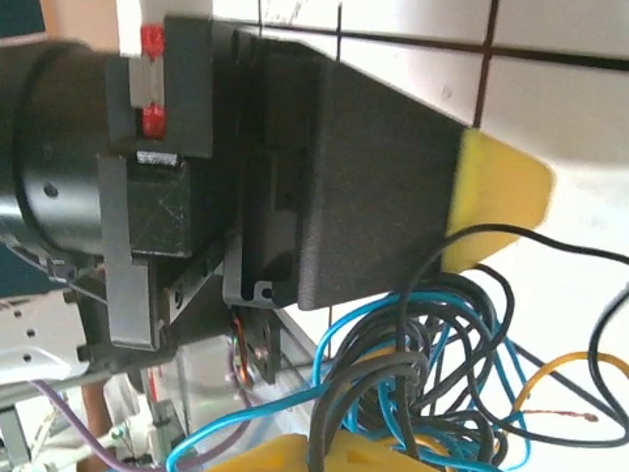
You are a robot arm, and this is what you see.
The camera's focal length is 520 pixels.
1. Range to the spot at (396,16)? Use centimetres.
Roughly 22.0cm
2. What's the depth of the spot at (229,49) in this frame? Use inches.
Roughly 3.9in
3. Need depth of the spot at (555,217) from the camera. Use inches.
Roughly 6.6in
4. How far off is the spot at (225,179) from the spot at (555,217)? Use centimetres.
Roughly 11.2cm
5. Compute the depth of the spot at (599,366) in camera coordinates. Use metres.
Roughly 0.161m
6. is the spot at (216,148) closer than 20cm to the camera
Yes
